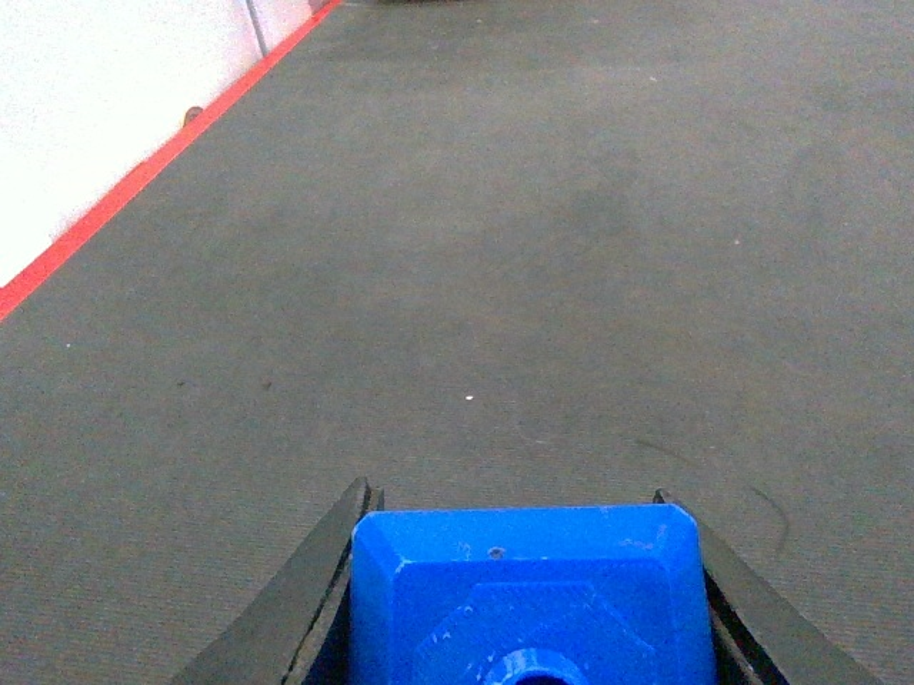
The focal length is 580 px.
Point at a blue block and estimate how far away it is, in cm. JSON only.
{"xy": [581, 595], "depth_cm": 6.7}
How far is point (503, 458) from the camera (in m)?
0.352
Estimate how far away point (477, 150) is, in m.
0.671
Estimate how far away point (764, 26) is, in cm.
91.2
